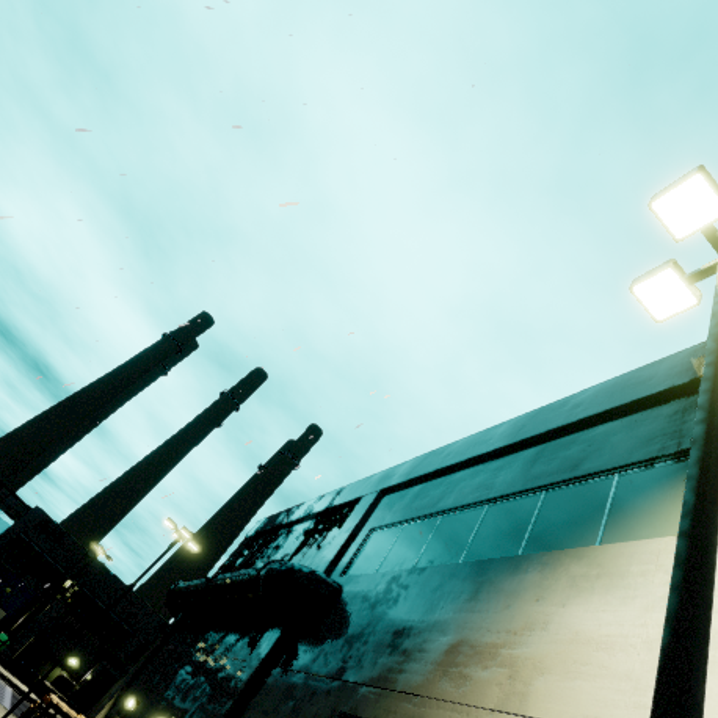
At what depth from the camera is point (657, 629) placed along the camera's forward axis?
4.94 metres

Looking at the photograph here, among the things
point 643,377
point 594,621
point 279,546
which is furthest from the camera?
point 279,546

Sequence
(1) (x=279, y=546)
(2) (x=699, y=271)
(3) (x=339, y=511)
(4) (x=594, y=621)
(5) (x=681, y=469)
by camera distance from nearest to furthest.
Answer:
1. (4) (x=594, y=621)
2. (2) (x=699, y=271)
3. (5) (x=681, y=469)
4. (3) (x=339, y=511)
5. (1) (x=279, y=546)

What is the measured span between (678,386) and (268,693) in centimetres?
983

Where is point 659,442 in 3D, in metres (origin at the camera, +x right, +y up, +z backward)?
(4.55, -1.28, -7.11)

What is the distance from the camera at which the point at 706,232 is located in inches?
229

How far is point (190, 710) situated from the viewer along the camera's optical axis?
514 inches

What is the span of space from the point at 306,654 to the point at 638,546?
750cm

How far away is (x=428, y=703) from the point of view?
6749mm

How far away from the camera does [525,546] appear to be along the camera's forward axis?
792 cm

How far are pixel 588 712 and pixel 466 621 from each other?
2.68 metres

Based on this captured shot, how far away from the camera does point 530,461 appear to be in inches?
380

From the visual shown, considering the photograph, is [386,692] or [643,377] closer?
[386,692]

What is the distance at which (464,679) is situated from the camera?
6556 millimetres

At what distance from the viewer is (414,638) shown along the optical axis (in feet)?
26.6

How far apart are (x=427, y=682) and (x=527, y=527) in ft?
9.25

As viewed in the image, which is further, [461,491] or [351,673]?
[461,491]

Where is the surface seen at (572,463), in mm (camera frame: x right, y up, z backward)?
(3798, -1845, -8466)

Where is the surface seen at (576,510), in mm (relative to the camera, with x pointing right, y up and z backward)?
(3470, -2405, -7630)

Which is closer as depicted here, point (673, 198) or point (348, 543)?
point (673, 198)

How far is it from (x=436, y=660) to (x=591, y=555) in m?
2.77

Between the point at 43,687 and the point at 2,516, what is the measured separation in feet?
77.1

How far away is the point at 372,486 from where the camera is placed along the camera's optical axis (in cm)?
1528
